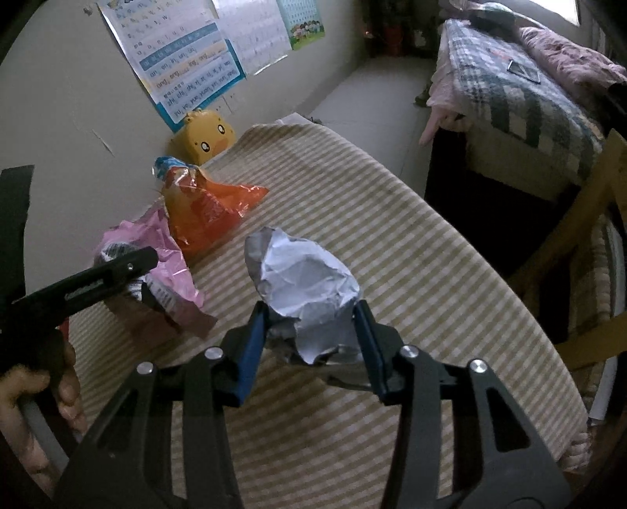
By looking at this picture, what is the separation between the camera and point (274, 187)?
252 mm

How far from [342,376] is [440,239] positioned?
0.426 ft

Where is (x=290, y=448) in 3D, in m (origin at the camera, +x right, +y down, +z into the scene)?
(-0.015, 0.136, 0.121)

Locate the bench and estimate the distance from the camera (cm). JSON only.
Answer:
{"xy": [392, 219], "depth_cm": 19.4}

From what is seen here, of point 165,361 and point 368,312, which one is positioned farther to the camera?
point 165,361

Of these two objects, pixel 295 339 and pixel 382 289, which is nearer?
pixel 295 339

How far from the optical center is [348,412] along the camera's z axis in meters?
0.128

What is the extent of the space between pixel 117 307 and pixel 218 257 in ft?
0.358

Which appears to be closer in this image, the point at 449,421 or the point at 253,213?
the point at 449,421

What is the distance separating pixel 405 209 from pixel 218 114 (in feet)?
2.554

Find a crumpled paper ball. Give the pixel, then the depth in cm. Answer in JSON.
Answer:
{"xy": [306, 282], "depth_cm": 11.1}

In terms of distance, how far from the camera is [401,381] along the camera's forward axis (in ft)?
0.209

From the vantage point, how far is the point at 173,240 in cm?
20.1

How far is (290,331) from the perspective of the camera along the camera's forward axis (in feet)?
0.343

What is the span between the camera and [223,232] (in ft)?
0.711

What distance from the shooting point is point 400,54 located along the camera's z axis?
4.999 feet

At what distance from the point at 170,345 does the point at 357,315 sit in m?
0.181

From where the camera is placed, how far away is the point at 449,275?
158mm

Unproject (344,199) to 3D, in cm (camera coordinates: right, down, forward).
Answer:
(2.9, -4.4, 21.8)
